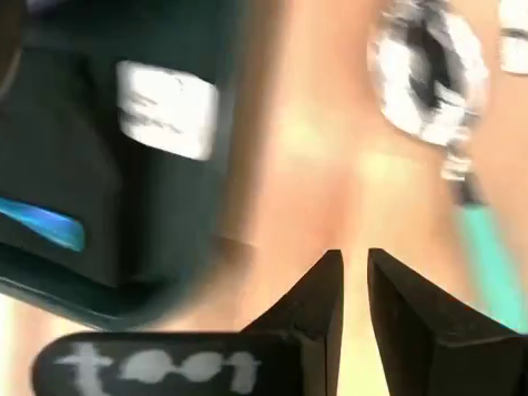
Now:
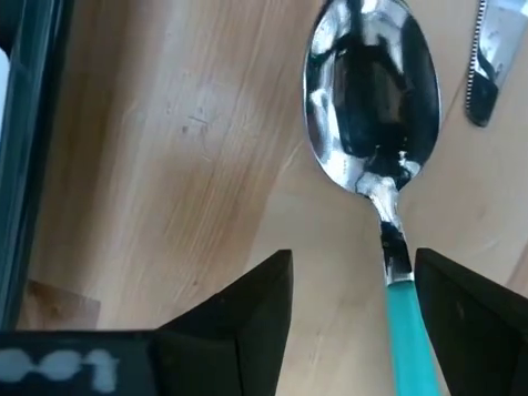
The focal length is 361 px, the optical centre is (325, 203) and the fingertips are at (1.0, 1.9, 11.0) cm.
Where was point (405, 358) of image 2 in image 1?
[475, 259]
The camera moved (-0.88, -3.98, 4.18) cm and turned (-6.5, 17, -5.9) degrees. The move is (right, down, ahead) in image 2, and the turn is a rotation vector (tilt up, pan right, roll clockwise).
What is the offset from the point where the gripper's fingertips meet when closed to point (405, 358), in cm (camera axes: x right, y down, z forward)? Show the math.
Same point in image 1: (475, 259)
Lens distortion: small
Corrected for the turn = (475, 259) rotated by (6.5, -17, 5.9) degrees = (355, 224)
Disparity in y = 224 - 358 = -134 px
Pixels from centre = 224 - 203 = 21 px
Depth = (focal length · move down - pixels from centre · move ahead) / disparity = (361 · (-3.98) - 21 · 4.18) / (-134) = (-1436.78 - 87.78) / (-134) = -1524.56 / (-134) = 11.4 cm
Right of the camera = (x - centre x) · depth / focal length = (405 - 325) · 11.4 / 361 = 2.5 cm
Down from the camera = (y - centre y) · depth / focal length = (358 - 203) · 11.4 / 361 = 4.9 cm
From the fingertips = (right, down, depth) - fingertips = (2.5, 4.9, 11.4) - (1.0, 1.9, 11.0) = (1.5, 3.0, 0.4) cm
If I closed now, would that point be between the fingertips? no
